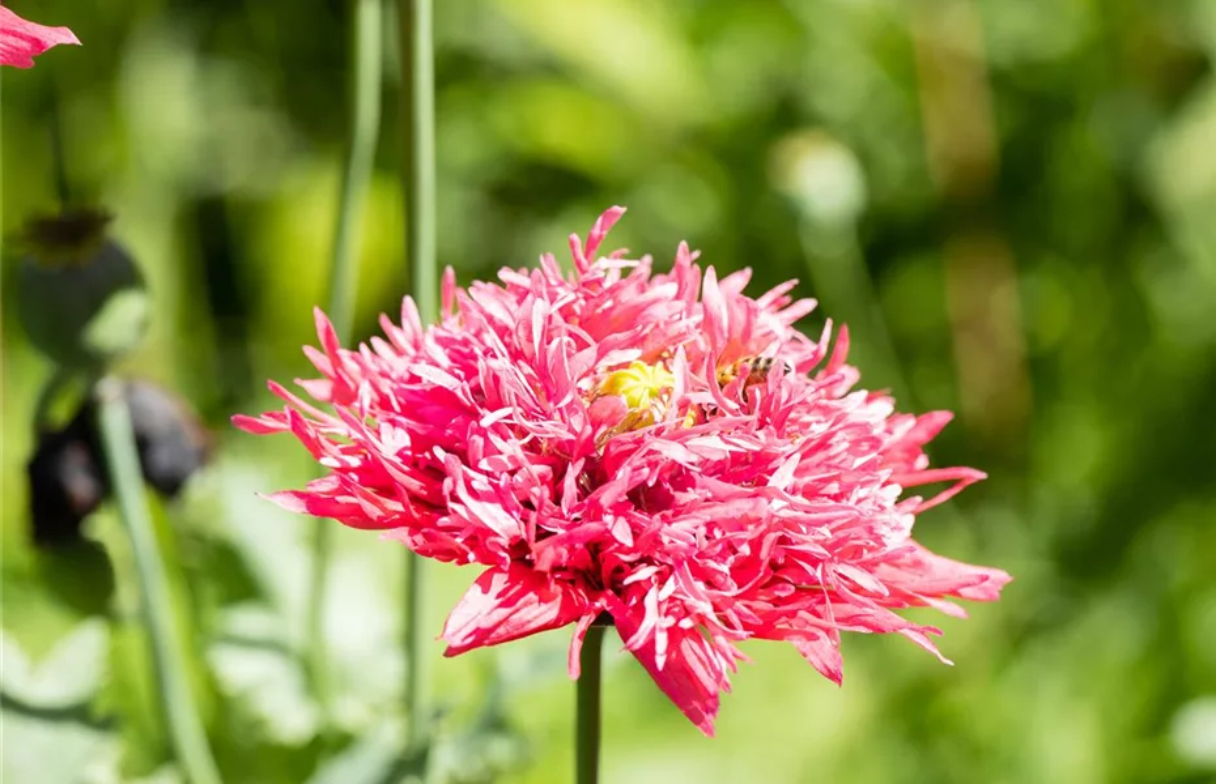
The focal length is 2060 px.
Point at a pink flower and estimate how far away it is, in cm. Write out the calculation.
Position in the image: (632, 464)
Opposite edges: (271, 386), (1008, 579)
Size in the image = √((1008 − 271)² + (579 − 386)²) = 762 px
Actual size ≈ 10.7 cm
Depth = focal length × actual size / size in the image = 2060 × 10.7 / 762 = 28.9 cm
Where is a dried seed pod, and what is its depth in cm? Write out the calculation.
Position in the image: (80, 290)
Opposite edges: (58, 214), (102, 366)
Size in the image = √((102 − 58)² + (366 − 214)²) = 158 px
Actual size ≈ 2.6 cm
Depth = focal length × actual size / size in the image = 2060 × 2.6 / 158 = 33.9 cm
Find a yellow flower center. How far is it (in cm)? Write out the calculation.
Position in the image: (638, 384)
Opposite edges: (600, 387), (675, 382)
Size in the image = √((675 − 600)² + (387 − 382)²) = 75 px
Actual size ≈ 1.1 cm
Depth = focal length × actual size / size in the image = 2060 × 1.1 / 75 = 30.2 cm
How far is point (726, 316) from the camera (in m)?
0.31
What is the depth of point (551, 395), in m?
0.29
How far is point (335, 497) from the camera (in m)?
0.28
